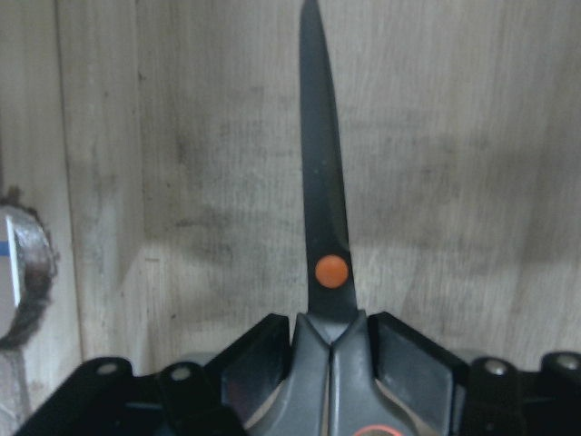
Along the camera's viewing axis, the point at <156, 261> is 18cm out.
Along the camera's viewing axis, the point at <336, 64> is 16cm out.
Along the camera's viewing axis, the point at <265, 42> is 16cm out.
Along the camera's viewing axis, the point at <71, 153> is 13cm out.
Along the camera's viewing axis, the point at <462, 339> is 18cm out.
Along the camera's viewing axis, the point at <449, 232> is 17cm out.
